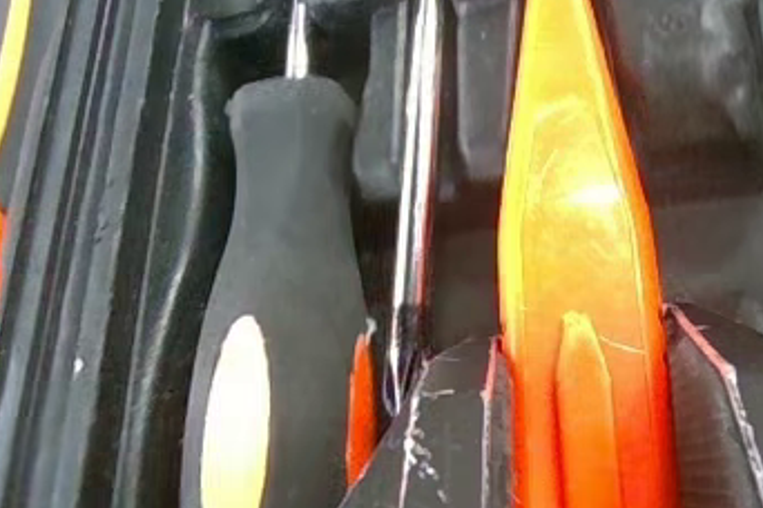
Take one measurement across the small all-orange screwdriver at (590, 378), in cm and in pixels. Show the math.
Real size ≈ 1.5 cm
Edge pixels: (511, 382), (667, 375)
Size in pixels = √((667 - 511)² + (382 - 375)²) = 156 px
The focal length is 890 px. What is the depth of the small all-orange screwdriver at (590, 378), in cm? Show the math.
Distance from the camera = focal length · real size / size in pixels = 890 · 1.5 / 156 = 8.6 cm
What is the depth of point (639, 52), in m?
0.111
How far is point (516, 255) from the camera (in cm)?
9.6
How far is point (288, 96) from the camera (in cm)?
12.2
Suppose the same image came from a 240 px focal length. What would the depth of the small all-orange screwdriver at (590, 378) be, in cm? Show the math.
Distance from the camera = focal length · real size / size in pixels = 240 · 1.5 / 156 = 2.3 cm
